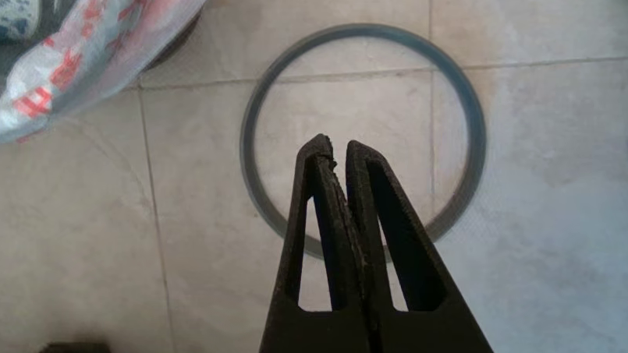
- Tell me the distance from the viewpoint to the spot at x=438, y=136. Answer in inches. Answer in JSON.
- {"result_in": 21.3}
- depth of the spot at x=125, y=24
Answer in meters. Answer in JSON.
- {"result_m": 0.264}
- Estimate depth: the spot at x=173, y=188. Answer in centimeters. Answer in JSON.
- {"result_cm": 55.0}
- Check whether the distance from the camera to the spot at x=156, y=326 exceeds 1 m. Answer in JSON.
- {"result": false}
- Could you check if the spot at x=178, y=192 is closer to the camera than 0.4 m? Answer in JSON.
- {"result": false}
